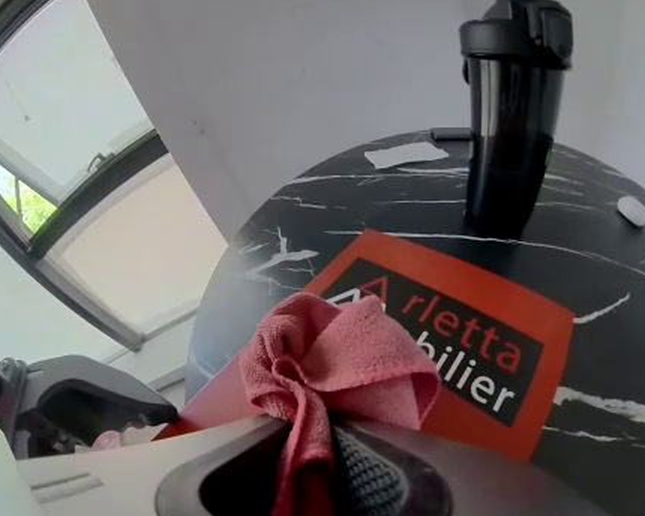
1. Looking at this photo, what's the depth of the point at (459,255)? No need to be exact. Use a full sentence.
The depth at the point at (459,255) is 20 cm.
2. Report the depth difference of the point at (207,204) with respect to the point at (479,117). No need to be exact. Use a full sentence.
The depth of the point at (207,204) exceeds that of the point at (479,117) by 45 cm.
3. Distance of the point at (161,186) from the lens? No need to be exact. Use a full sentence.
The point at (161,186) is at a depth of 81 cm.
4. Is the point at (321,384) farther from the camera than the point at (228,317), or is it the other way around? Use a full sentence.
Comparing the point at (321,384) with the point at (228,317), the object at greater depth is the point at (228,317).
